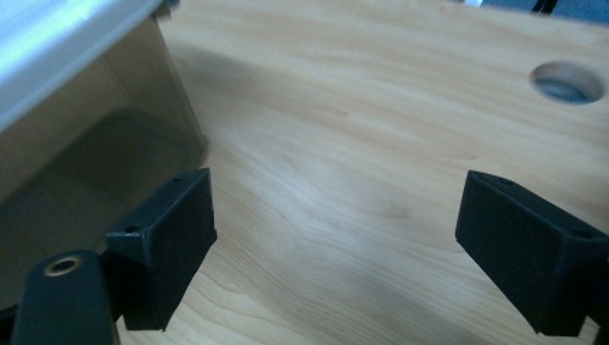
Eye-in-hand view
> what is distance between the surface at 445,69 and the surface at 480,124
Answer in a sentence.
I get 6.4 centimetres.
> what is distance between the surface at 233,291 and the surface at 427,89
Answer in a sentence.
I get 21.2 centimetres.
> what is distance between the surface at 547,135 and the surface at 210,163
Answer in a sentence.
I get 24.7 centimetres.
